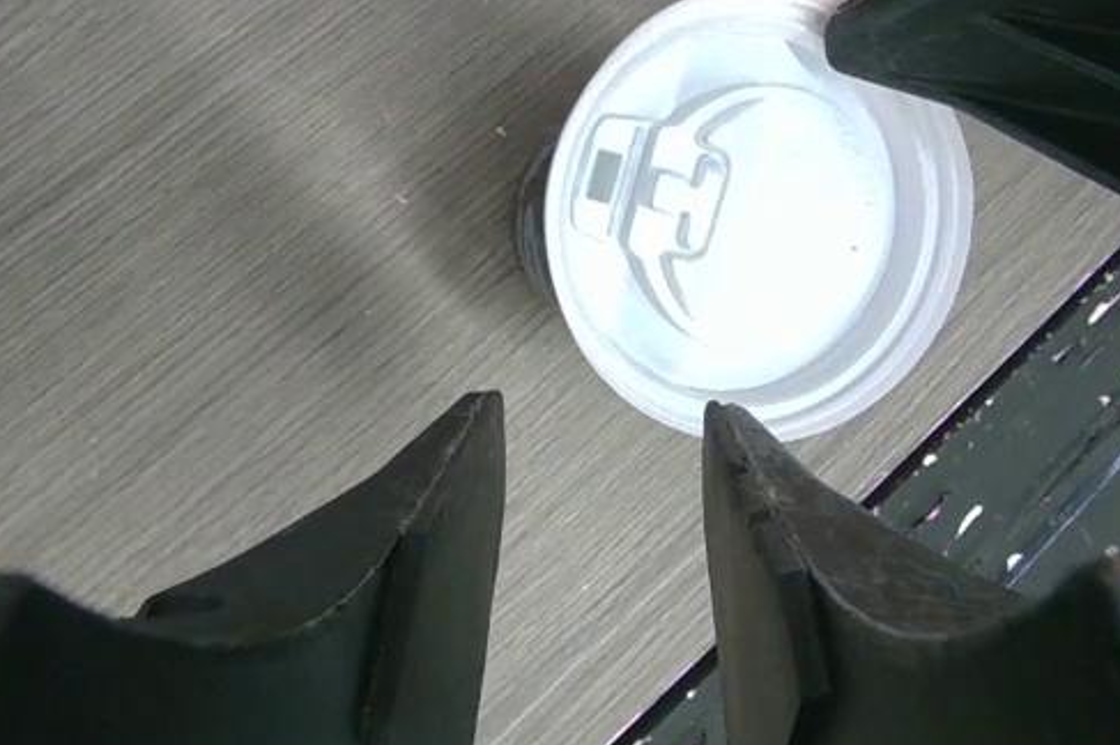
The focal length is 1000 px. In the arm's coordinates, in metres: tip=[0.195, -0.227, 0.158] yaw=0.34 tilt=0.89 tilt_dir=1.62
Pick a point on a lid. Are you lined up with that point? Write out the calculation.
Lid: at (755, 217)
Where the gripper would land if it went straight down: (436, 343)
Gap right in the picture ~ 0.046 m
Gap up in the picture ~ 0.032 m
Picture right, in the arm's axes = (cos(yaw), sin(yaw)) = (cos(0.34), sin(0.34)) = (0.943, 0.333)
Picture up, in the arm's axes = (-sin(yaw), cos(yaw)) = (-0.333, 0.943)
Move = gap right * picture right + gap up * picture up = 0.046 * (0.943, 0.333) + 0.032 * (-0.333, 0.943) = (0.033, 0.045) m
Target = tip + move = (0.195, -0.227) + (0.033, 0.045) = (0.228, -0.182) m
Distance to move = sqrt(0.033**2 + 0.045**2) = 0.056 m
Lined up (within 0.02 m)? 0.056 >= 0.02, so no
